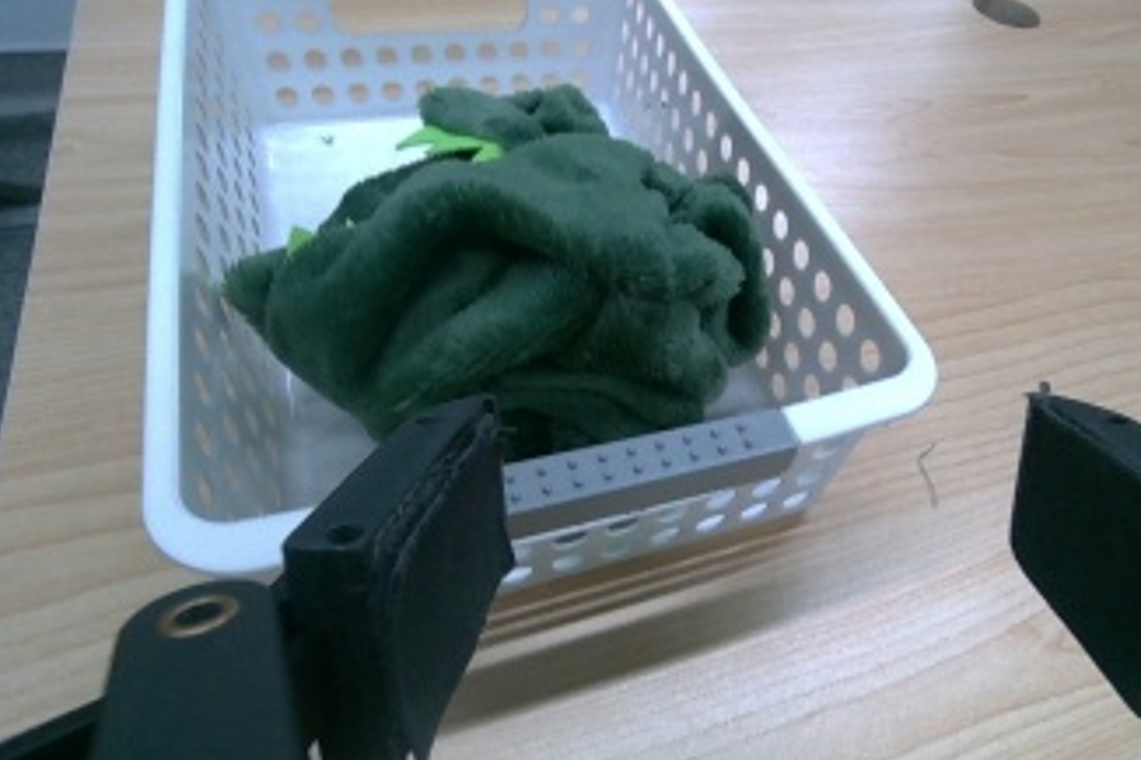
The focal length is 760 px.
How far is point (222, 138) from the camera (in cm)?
24.9
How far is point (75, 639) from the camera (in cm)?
19.0
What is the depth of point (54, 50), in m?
1.173
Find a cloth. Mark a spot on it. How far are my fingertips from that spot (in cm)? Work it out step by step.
Where the fingertips would meet: at (747, 450), depth ~ 11.4 cm
Cloth: at (519, 278), depth ~ 17.6 cm
Forward = object depth - fingertip depth = 17.6 - 11.4 = 6.2 cm
Right of the fingertips ~ -4.7 cm
Down from the fingertips ~ -3.6 cm
Total distance = sqrt(forward**2 + right**2 + down**2) = sqrt(6.2**2 + (-4.7)**2 + (-3.6)**2) = 8.6 cm
